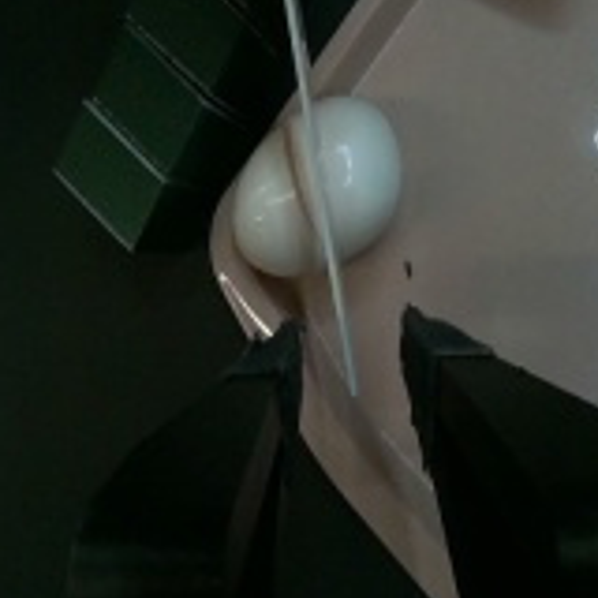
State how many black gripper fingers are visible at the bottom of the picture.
There are two black gripper fingers.

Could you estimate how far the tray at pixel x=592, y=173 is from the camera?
19.5 cm

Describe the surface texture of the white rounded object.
Smooth and glossy

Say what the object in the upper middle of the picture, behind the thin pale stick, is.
It is a smooth, white, egg-shaped object.

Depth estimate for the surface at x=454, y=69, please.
20.7 cm

